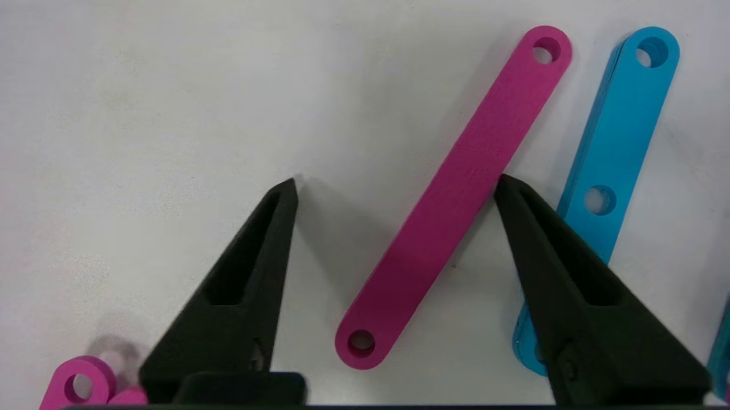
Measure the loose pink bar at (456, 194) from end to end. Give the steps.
True size ≈ 12.8 cm
Edges: (348, 364), (561, 31)
Size in pixels = √((561 − 348)² + (364 − 31)²) = 395 px
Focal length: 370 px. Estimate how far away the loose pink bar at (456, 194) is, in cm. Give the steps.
Depth = focal length × true size ÷ size in pixels = 370 × 12.8 ÷ 395 = 12.0 cm
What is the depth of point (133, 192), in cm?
13.0
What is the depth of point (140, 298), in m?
0.13
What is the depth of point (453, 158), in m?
0.12
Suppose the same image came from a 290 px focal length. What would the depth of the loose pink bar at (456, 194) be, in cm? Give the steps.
Depth = focal length × true size ÷ size in pixels = 290 × 12.8 ÷ 395 = 9.4 cm
